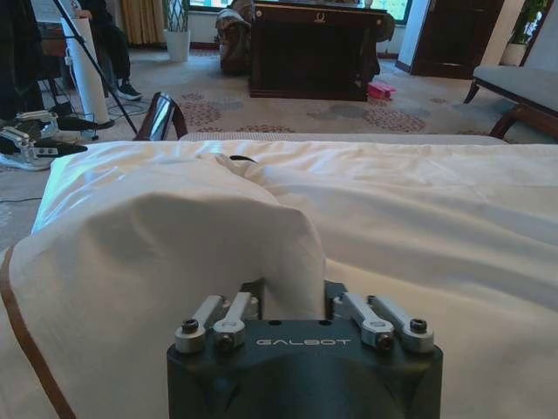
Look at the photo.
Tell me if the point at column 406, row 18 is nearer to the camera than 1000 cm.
Yes.
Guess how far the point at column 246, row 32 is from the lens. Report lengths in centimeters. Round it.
About 364 cm.
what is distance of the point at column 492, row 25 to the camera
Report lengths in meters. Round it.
About 4.17 m.
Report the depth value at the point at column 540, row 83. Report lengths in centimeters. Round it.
About 292 cm.
